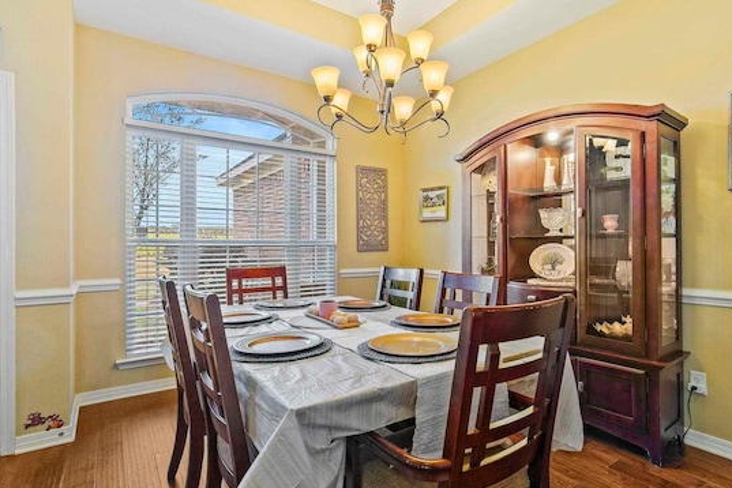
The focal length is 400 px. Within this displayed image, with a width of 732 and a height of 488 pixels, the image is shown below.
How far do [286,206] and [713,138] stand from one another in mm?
3117

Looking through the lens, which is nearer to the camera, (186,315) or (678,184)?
(186,315)

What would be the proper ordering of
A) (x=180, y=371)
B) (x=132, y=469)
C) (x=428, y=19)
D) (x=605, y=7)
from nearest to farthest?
(x=180, y=371), (x=132, y=469), (x=605, y=7), (x=428, y=19)

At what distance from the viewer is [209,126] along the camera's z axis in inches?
133

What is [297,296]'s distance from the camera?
3826mm

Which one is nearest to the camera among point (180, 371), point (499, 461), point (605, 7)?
point (499, 461)

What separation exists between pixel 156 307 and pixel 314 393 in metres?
2.56

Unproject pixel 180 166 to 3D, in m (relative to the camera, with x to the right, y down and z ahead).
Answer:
(-1.45, -0.61, 3.26)

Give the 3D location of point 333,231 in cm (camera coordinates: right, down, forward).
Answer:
(-31, -13, 400)

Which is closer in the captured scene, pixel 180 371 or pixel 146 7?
pixel 180 371

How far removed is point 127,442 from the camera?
2.40m

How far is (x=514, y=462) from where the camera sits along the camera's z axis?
3.60ft

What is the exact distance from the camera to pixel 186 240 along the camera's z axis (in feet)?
10.8

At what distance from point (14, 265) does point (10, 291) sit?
0.47ft

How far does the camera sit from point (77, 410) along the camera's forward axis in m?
2.76

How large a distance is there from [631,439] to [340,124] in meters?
3.41

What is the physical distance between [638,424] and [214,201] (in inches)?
130

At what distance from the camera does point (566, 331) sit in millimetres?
1125

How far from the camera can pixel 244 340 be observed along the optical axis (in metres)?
1.60

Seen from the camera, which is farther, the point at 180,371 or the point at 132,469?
the point at 132,469

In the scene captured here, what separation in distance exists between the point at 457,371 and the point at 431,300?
123 inches

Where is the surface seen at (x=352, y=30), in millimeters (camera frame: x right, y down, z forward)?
(-101, -1722, 3263)

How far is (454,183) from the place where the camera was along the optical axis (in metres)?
3.77
